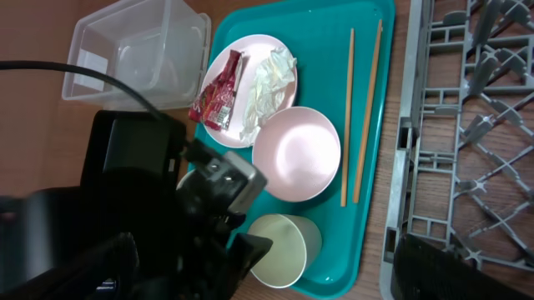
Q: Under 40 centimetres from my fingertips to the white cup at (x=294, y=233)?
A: yes
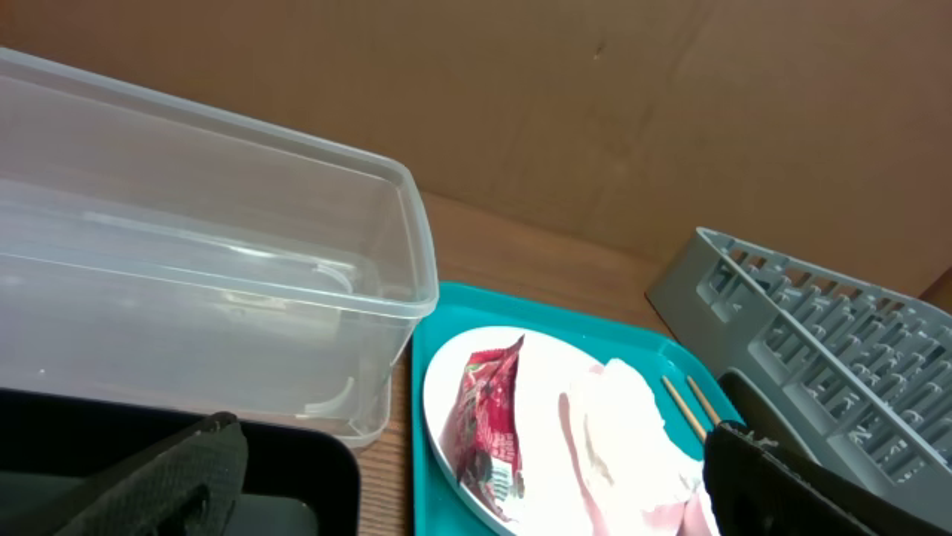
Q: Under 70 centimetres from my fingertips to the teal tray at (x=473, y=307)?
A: yes
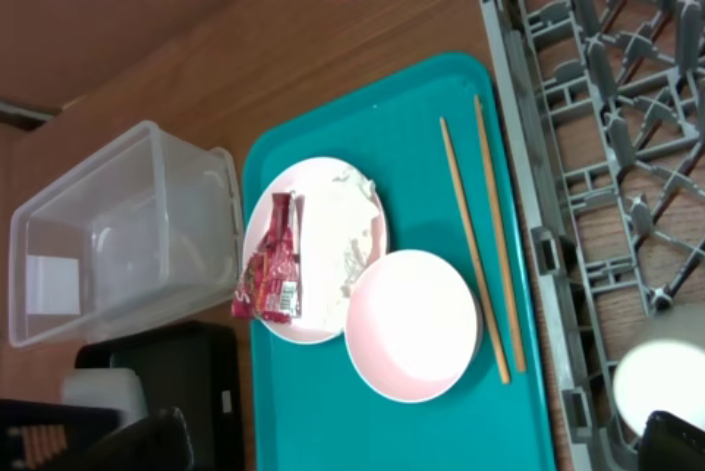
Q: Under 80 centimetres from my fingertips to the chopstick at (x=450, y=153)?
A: yes
